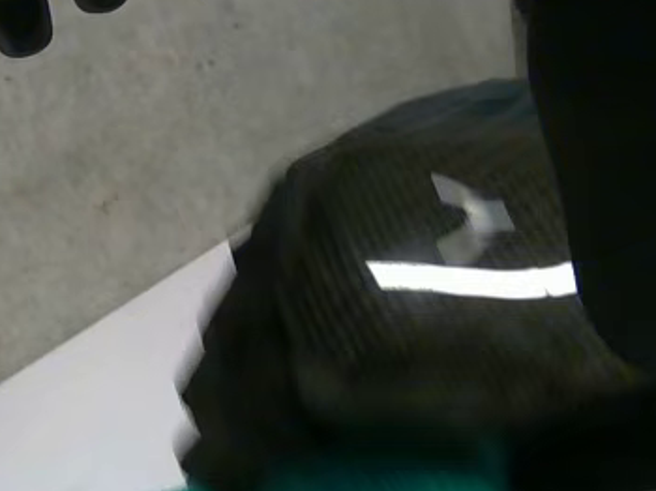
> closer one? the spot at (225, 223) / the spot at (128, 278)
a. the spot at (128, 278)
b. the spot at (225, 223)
a
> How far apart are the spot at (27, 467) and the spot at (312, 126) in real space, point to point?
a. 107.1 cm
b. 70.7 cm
b
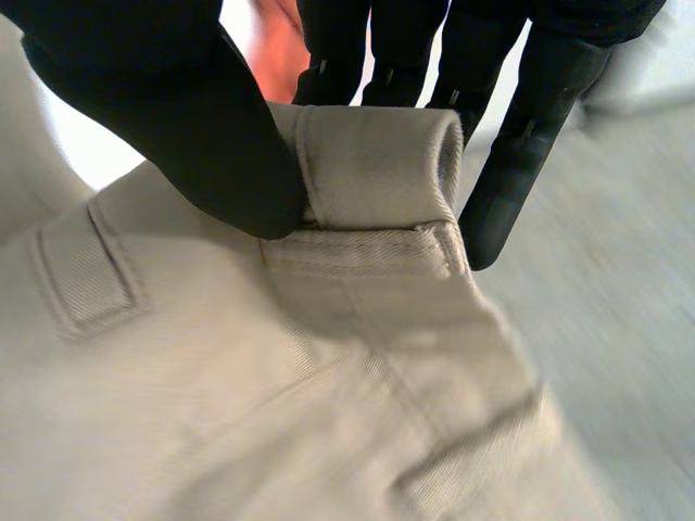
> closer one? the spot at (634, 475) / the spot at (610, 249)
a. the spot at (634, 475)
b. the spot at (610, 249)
a
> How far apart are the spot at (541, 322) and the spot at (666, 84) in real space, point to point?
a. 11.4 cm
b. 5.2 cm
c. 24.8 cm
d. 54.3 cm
d
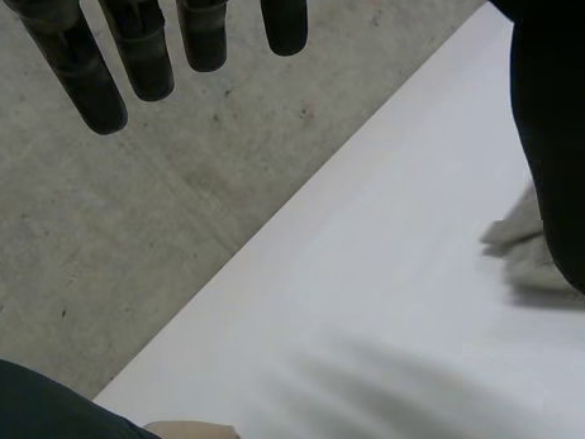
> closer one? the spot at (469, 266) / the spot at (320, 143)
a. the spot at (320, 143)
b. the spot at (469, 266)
b
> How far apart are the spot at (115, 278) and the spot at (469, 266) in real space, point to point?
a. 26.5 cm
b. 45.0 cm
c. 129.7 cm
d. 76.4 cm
b
